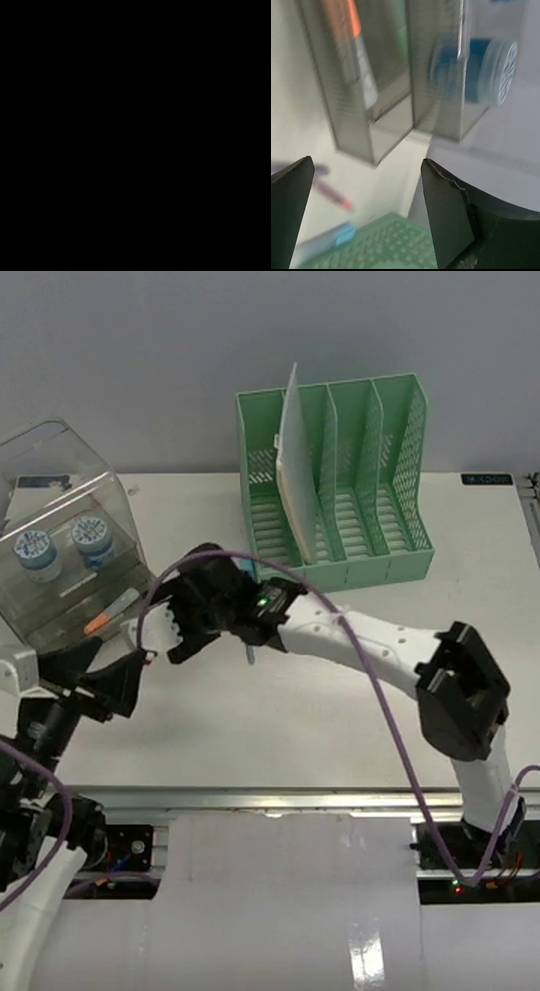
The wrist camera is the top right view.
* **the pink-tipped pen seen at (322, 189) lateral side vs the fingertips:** Left.
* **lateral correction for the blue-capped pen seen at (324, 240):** Left.
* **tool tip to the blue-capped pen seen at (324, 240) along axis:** 2.2 cm.
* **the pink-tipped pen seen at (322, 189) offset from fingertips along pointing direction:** 6.6 cm.
